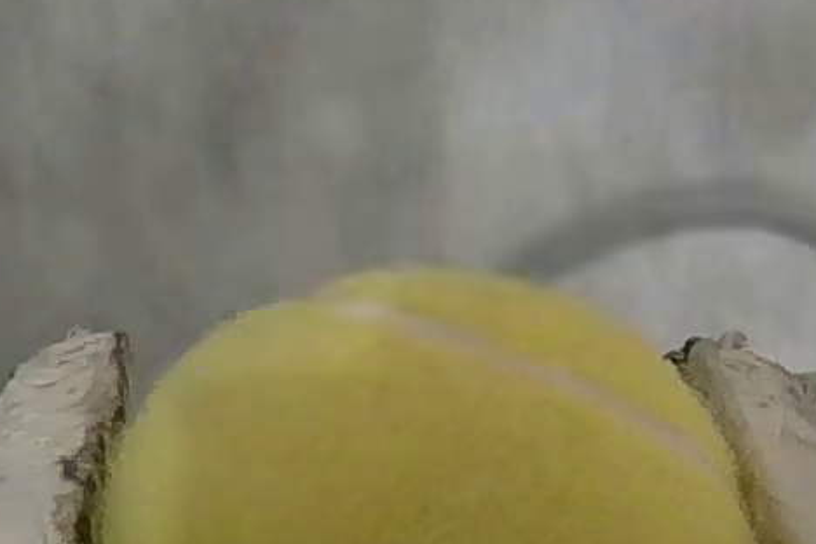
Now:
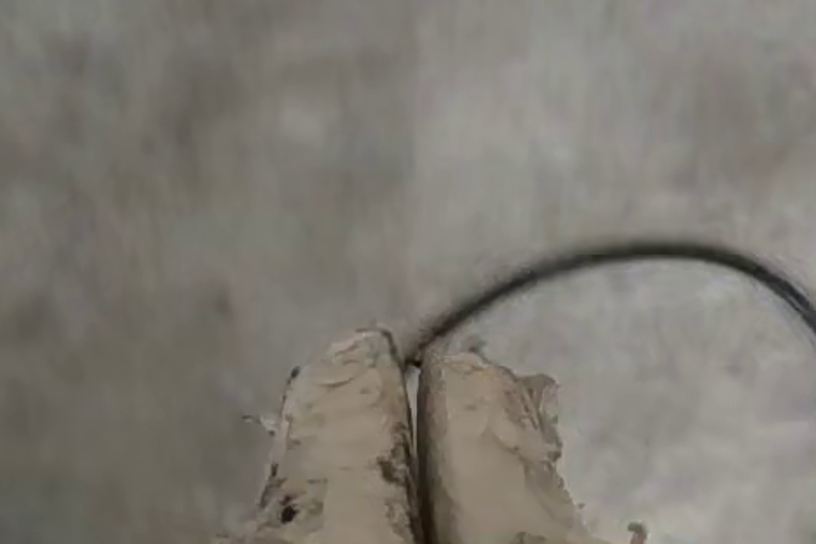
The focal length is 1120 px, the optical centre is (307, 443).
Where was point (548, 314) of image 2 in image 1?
[589, 287]
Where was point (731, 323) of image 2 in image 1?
[773, 282]
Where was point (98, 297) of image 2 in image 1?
[156, 318]
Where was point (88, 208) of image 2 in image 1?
[138, 235]
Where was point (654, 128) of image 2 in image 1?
[678, 100]
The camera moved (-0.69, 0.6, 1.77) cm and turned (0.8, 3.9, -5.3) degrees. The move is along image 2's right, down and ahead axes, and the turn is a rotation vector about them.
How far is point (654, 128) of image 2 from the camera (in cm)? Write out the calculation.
Same point in image 1: (678, 100)
Lens distortion: small
With the camera's turn undone = (678, 100) rotated by (-0.8, -3.9, 5.3) degrees = (622, 155)
Parallax in x = 622 - 654 = -32 px
Pixels from centre = 622 - 307 = 315 px
Depth = (focal length * move right - pixels from centre * move ahead) / parallax = (1120 * (-0.69) - 315 * 1.77) / (-32) = (-772.8 - 557.55) / (-32) = -1330.35 / (-32) = 41.6 cm
